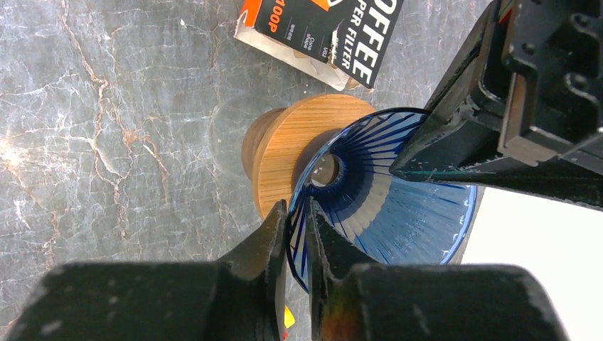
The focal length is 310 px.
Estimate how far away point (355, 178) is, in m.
0.201
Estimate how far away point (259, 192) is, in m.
0.169
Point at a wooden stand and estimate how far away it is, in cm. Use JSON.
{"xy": [291, 131], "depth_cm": 17.0}
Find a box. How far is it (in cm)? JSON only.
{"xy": [327, 35], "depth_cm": 26.2}
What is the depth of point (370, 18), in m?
0.281
